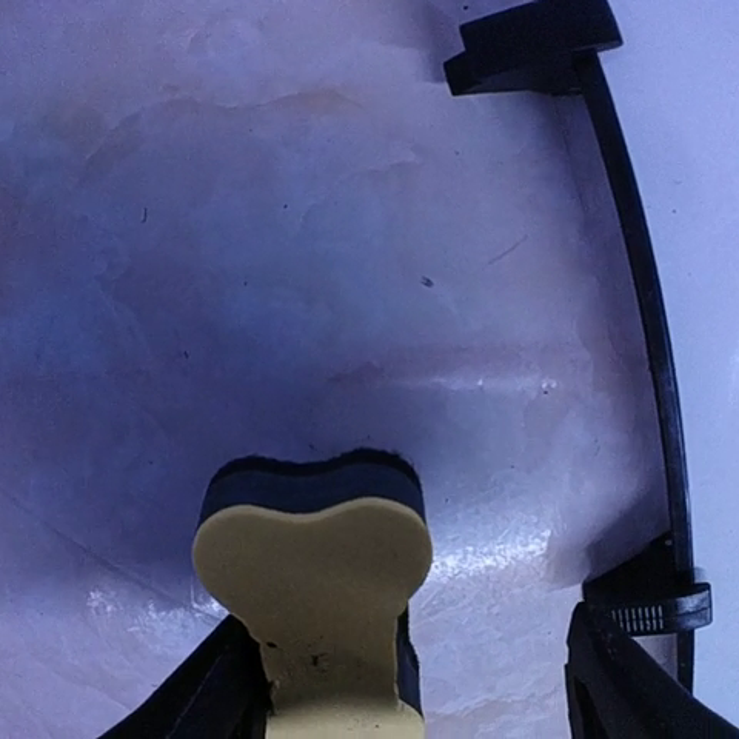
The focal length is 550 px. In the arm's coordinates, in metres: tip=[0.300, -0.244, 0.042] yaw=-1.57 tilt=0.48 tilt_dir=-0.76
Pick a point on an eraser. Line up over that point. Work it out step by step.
Eraser: pixel (317, 578)
Going straight down, the gripper lands at: (414, 639)
Offset right in the image ≈ -0.019 m
Offset up in the image ≈ 0.022 m
Image right, in the arm's axes = (cos(yaw), sin(yaw)) = (cos(-1.57), sin(-1.57)) = (0.001, -1.000)
Image up, in the arm's axes = (-sin(yaw), cos(yaw)) = (1.000, 0.001)
Move = offset right · image right + offset up · image up = -0.019 · (0.001, -1.000) + 0.022 · (1.000, 0.001) = (0.022, 0.019) m
Goal = tip + move = (0.300, -0.244) + (0.022, 0.019) = (0.322, -0.225) m
Length of the move = √(0.022² + 0.019²) = 0.029 m
Already lined up (within 0.02 m)? 0.029 ≥ 0.02, so no
